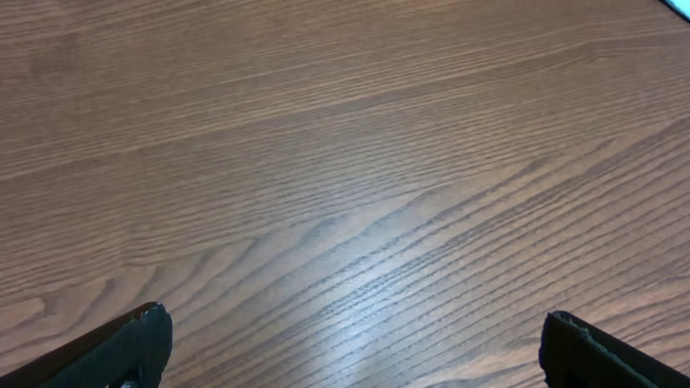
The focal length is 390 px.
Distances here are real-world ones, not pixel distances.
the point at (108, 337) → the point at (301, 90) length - 10.6 in.
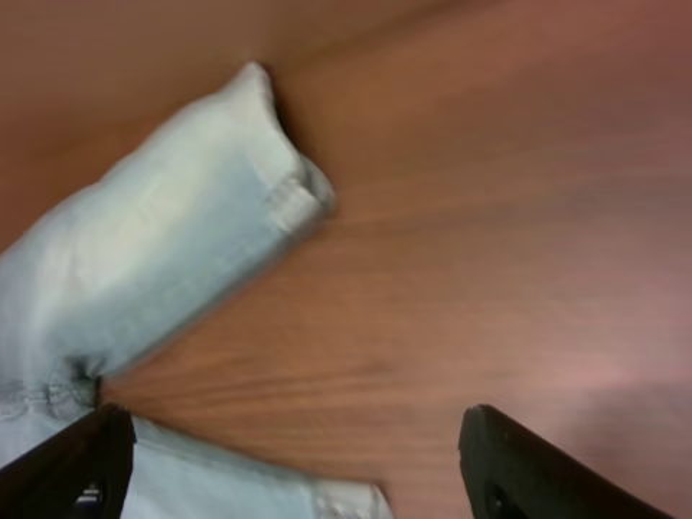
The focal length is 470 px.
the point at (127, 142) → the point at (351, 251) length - 12.9 in.
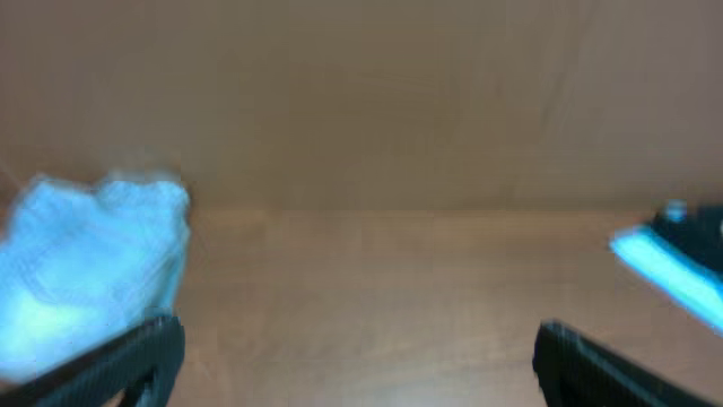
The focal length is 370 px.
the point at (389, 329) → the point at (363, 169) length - 9.9 in.
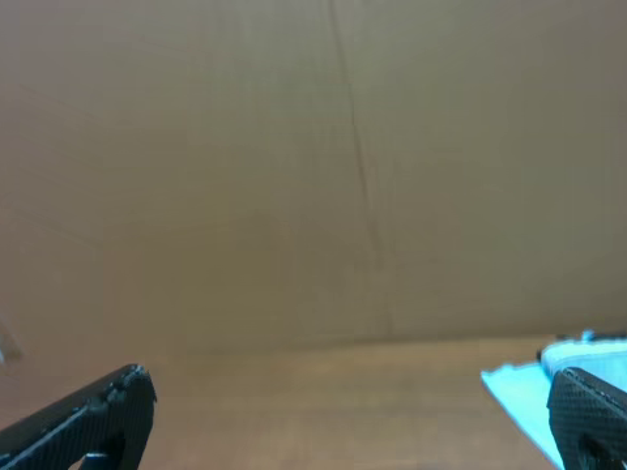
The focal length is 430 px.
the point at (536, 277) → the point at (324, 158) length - 14.8 in.
